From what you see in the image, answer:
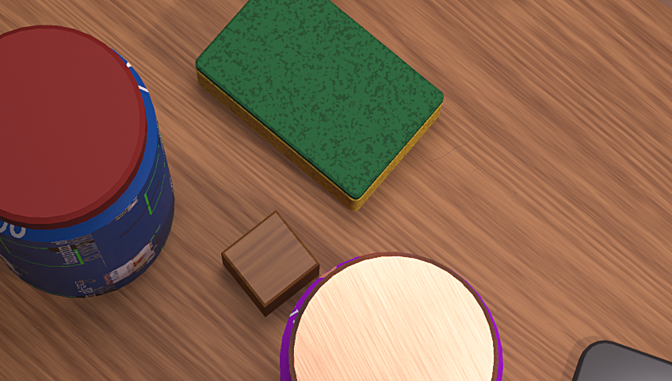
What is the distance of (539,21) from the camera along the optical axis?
97.6 centimetres

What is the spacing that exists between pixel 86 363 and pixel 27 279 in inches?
1.82

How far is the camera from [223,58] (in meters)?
0.937

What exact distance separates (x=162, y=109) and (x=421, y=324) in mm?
189

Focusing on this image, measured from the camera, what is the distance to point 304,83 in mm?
935

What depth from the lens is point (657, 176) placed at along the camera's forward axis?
3.158 feet

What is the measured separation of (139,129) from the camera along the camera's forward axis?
2.640 ft

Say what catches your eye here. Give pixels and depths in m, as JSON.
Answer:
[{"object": "sponge", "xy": [320, 92], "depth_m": 0.935}]

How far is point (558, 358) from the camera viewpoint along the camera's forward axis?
946mm

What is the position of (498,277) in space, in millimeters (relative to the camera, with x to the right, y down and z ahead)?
(69, 37, 952)

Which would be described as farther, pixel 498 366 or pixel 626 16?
pixel 626 16

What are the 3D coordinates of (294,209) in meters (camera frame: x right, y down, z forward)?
(-0.018, 0.008, 0.956)

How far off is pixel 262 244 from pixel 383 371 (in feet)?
0.379

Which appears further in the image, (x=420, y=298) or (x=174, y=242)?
(x=174, y=242)

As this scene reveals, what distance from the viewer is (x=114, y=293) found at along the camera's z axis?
0.947 metres

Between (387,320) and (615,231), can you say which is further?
(615,231)

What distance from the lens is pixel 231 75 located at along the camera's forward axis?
3.069 feet

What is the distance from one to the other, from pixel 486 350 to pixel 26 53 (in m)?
0.201
